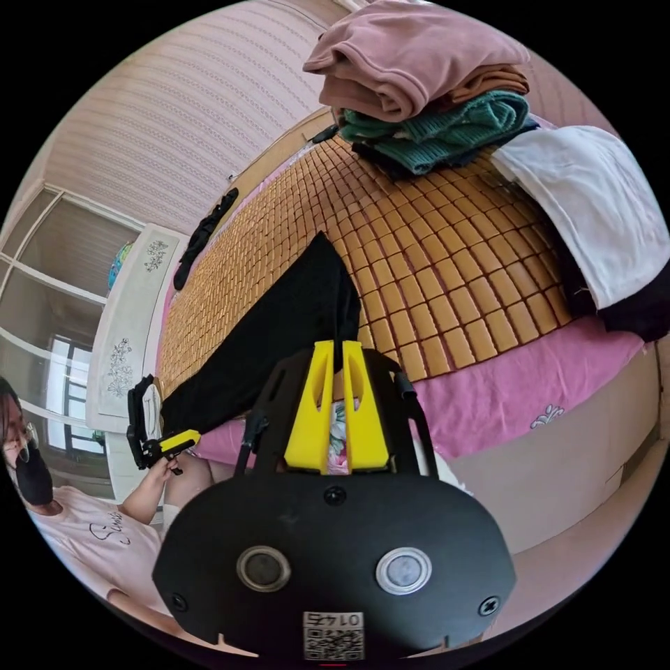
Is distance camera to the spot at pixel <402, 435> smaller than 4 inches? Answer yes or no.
Yes.
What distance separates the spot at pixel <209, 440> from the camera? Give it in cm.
Around 36.8 centimetres.
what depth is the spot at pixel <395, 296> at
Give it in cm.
Estimated at 19.9 centimetres.
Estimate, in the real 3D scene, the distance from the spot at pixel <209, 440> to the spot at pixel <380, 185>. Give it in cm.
roughly 61.6 centimetres
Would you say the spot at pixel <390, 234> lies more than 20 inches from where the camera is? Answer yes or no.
No.
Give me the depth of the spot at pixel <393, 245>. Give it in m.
The depth is 0.214 metres.
